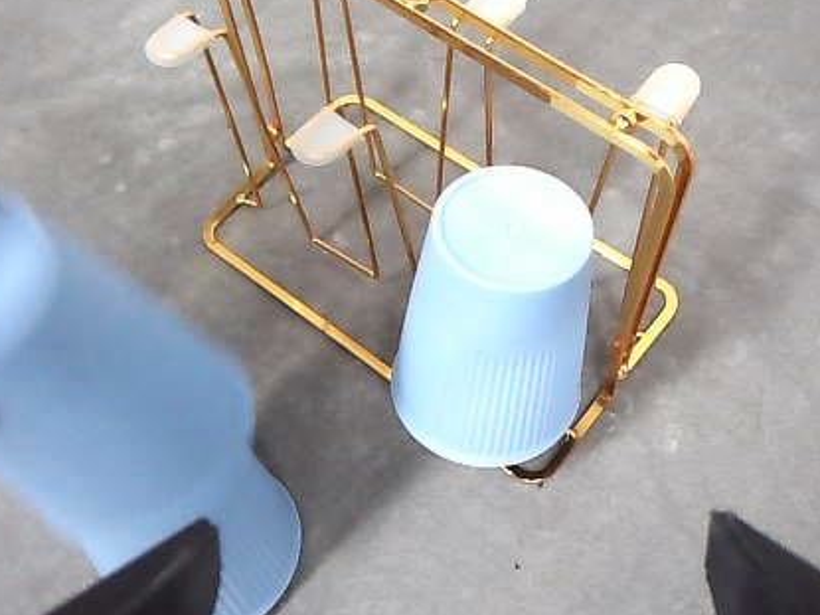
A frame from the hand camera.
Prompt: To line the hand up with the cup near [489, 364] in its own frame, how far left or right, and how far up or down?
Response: 1 cm to the right, then 5 cm down.

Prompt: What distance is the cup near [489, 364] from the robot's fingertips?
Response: 19 cm.

